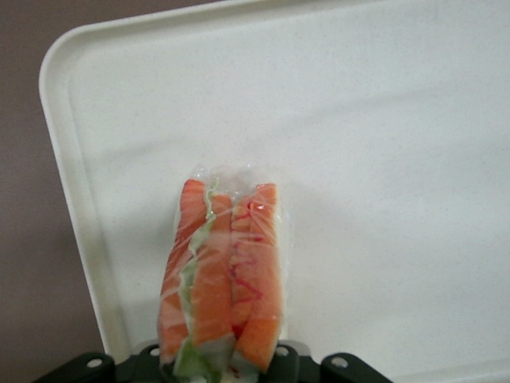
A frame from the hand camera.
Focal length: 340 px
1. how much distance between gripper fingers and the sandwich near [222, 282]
0.05 m, roughly.
